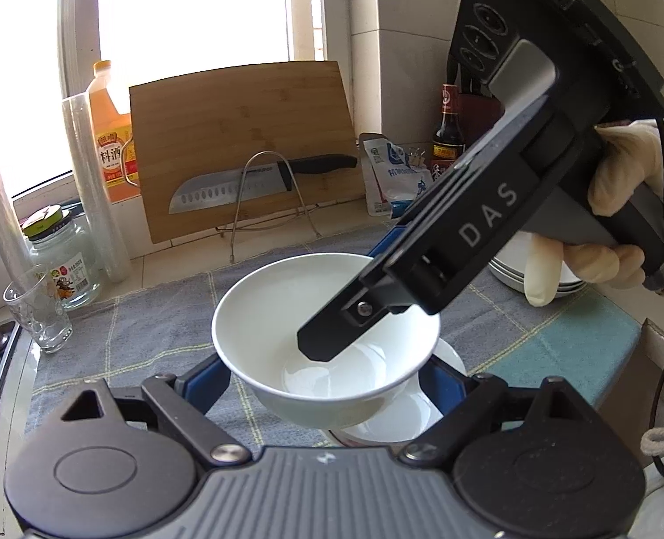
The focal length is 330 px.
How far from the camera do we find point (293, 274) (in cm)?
19.4

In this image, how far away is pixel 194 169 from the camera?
424mm

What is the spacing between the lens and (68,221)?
0.356m

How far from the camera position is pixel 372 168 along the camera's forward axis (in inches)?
22.50

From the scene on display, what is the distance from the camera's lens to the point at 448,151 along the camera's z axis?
1.833ft

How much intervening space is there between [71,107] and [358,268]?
17.00 inches

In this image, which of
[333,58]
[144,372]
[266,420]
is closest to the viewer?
[266,420]

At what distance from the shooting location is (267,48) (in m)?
0.576

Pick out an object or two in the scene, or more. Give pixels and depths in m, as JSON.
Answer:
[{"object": "grey cloth", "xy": [153, 327], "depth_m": 0.348}, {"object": "knife", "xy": [224, 190], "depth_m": 0.443}, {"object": "cutting board", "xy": [241, 129], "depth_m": 0.445}, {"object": "white bowl", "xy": [259, 318], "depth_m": 0.176}]

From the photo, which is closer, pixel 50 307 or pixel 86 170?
pixel 50 307

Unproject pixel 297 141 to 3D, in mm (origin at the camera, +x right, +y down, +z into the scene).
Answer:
(-52, -197, 480)

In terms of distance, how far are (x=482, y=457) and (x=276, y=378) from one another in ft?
0.417

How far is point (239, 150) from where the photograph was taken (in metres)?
0.446

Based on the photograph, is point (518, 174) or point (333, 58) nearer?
point (518, 174)

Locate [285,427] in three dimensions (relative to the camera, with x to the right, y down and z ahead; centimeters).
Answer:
(-3.8, 13.0, 24.9)

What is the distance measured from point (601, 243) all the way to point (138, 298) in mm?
479

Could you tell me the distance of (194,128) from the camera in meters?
0.417

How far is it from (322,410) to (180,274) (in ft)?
1.314
